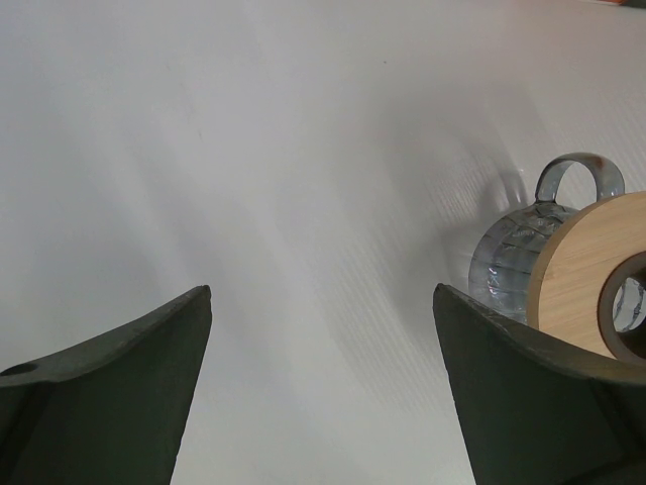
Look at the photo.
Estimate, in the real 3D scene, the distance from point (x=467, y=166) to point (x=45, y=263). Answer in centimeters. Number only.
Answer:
32.0
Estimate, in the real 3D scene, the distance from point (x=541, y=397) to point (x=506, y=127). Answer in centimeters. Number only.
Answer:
26.5
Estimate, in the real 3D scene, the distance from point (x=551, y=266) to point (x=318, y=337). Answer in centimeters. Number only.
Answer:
16.5
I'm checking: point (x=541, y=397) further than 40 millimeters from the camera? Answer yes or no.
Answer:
Yes
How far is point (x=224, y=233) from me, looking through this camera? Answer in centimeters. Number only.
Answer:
29.0
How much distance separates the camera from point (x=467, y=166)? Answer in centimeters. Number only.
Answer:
29.3
